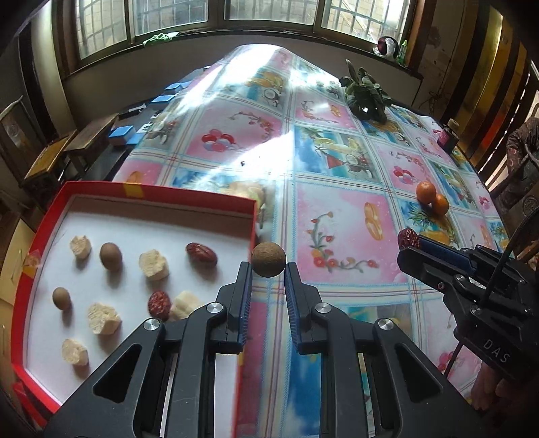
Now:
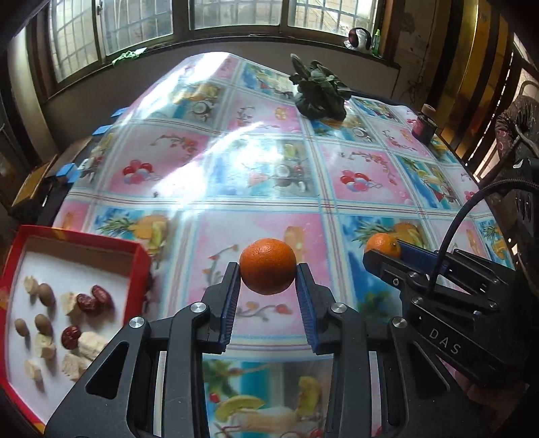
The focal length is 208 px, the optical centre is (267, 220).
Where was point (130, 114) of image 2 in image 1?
[197, 87]
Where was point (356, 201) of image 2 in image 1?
[407, 191]
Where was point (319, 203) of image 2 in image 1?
[383, 188]
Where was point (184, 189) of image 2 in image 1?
[272, 162]
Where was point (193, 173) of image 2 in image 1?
[276, 149]
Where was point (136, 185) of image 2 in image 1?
[219, 153]
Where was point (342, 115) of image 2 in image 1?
[385, 120]
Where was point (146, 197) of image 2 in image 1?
[231, 165]
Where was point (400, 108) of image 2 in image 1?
[426, 119]
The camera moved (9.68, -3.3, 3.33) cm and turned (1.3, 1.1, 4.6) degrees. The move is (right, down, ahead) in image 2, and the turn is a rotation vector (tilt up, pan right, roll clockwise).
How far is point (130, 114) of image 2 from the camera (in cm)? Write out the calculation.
Same point in image 1: (197, 87)
Lens distortion: too large to triangulate
Depth ≈ 27.5 cm
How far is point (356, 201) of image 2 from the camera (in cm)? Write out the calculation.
Same point in image 1: (407, 191)
Lens distortion: too large to triangulate
Depth ≈ 23.7 cm
